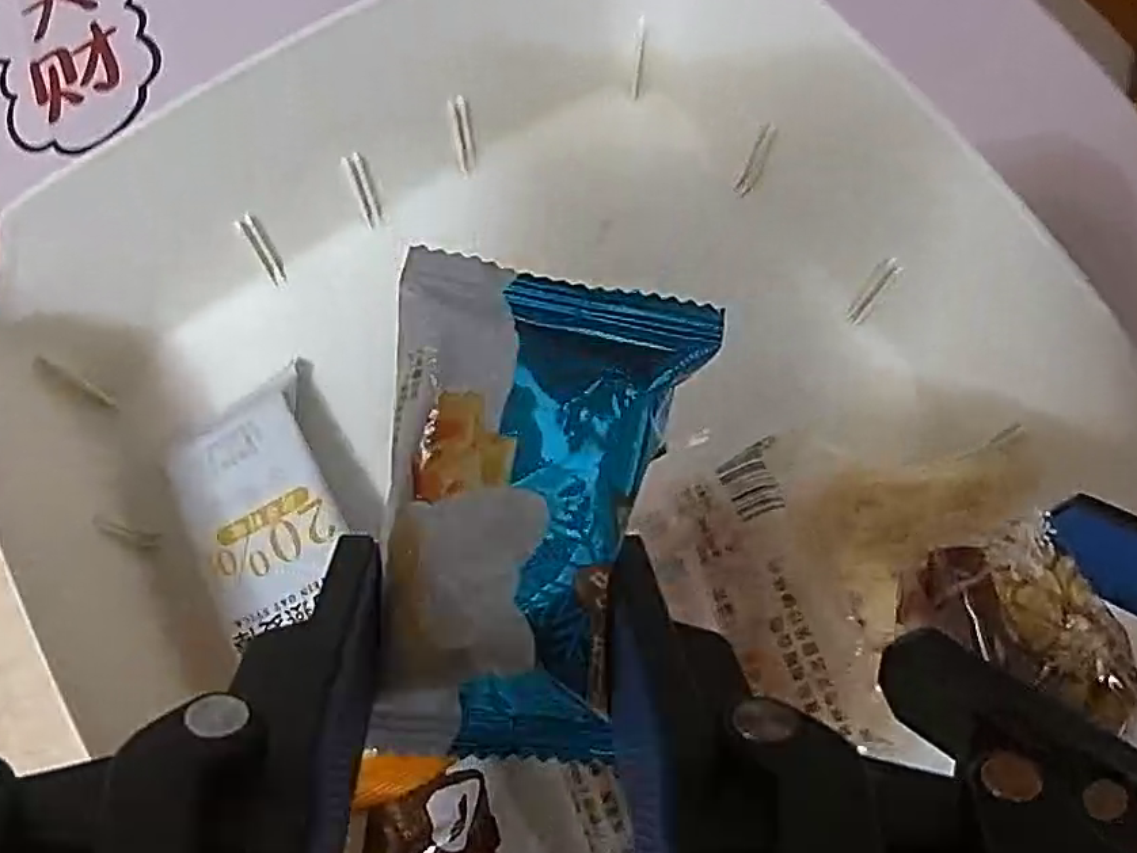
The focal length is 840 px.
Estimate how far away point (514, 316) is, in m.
0.125
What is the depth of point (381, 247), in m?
0.274
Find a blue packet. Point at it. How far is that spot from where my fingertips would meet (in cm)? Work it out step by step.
Where the fingertips would meet: at (474, 570), depth: about 13.1 cm
Blue packet: at (537, 391), depth: about 11.9 cm
Ahead = object depth - fingertip depth = 11.9 - 13.1 = -1.2 cm
Right of the fingertips: about 0.9 cm
Down from the fingertips: about -2.9 cm
Total distance = sqrt(ahead^2 + right^2 + down^2) = sqrt((-1.2)^2 + 0.9^2 + (-2.9)^2) = 3.3 cm
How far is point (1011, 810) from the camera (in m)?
0.058
